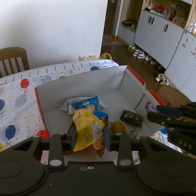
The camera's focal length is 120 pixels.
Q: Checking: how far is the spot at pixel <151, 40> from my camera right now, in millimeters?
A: 1761 mm
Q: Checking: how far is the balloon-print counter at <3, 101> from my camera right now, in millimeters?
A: 314 mm
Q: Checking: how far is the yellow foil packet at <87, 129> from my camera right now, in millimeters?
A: 131 mm
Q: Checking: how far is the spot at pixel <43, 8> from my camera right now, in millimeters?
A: 656 mm
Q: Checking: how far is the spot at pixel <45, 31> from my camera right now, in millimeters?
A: 825 mm
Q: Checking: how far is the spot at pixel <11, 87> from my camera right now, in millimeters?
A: 356 mm
